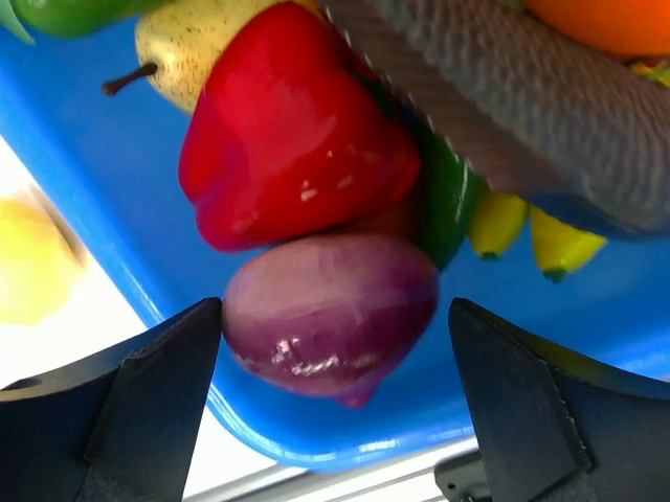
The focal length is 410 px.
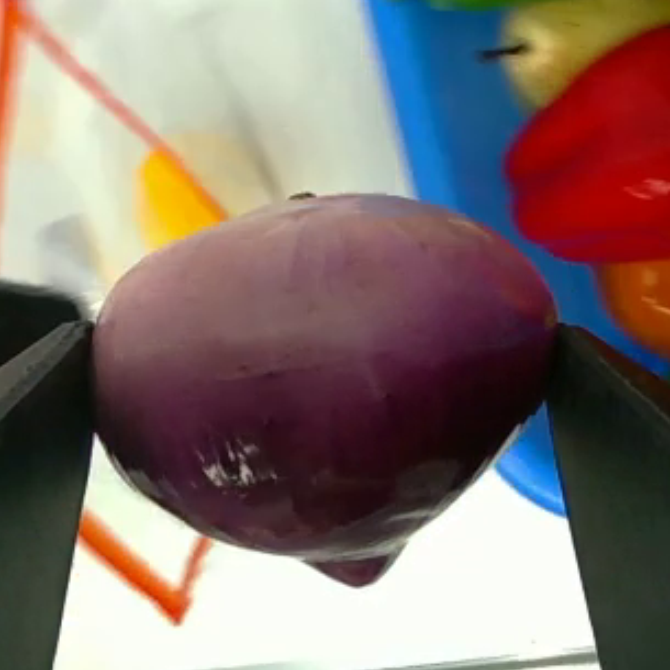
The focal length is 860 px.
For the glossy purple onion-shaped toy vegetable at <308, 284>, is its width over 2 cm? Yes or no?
yes
